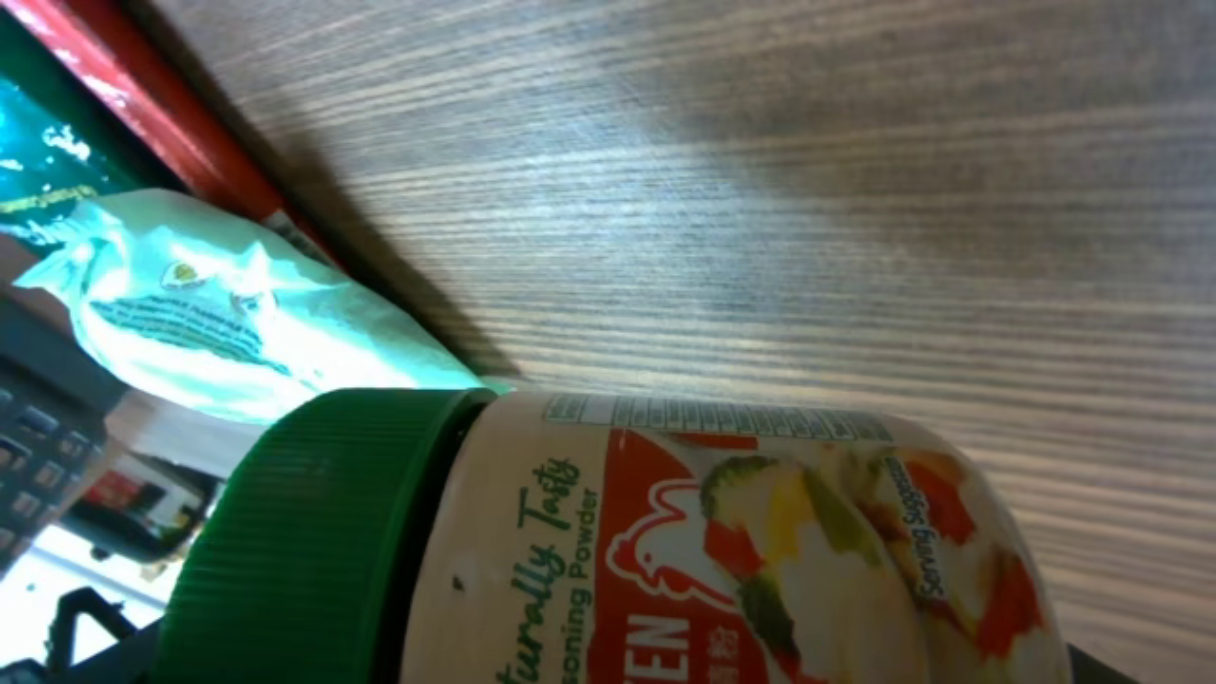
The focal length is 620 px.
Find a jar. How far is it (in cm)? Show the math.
Position in the image: (521, 538)
Opposite edges: (205, 535), (1021, 539)
Apparent span = sqrt((1021 - 205)^2 + (539 - 535)^2) = 816 px
True span: about 8.9 cm
Depth = focal length * true span / apparent span = 620 * 8.9 / 816 = 6.8 cm
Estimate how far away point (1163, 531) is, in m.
0.140
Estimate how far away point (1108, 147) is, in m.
0.083
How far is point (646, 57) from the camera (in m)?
0.098
